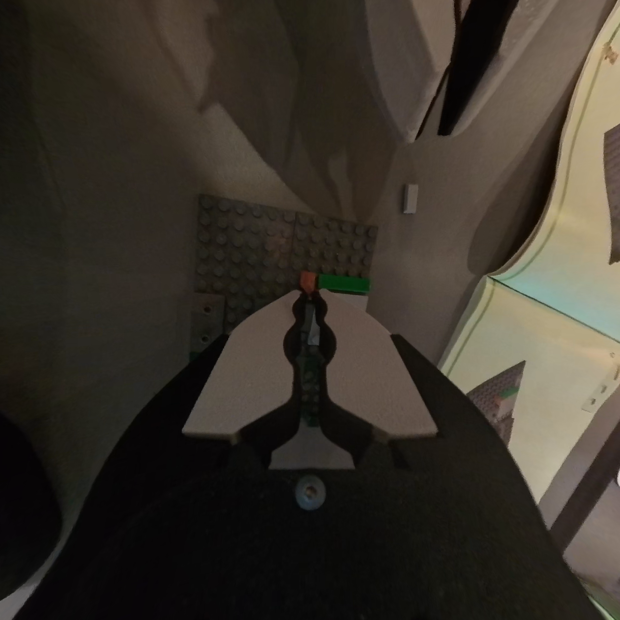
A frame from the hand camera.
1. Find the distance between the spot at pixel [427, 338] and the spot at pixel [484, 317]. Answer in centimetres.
4.1 cm
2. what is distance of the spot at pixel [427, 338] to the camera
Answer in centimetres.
17.9 cm
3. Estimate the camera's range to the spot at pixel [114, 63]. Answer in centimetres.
11.1 cm
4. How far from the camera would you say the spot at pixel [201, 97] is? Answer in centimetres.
12.0 cm
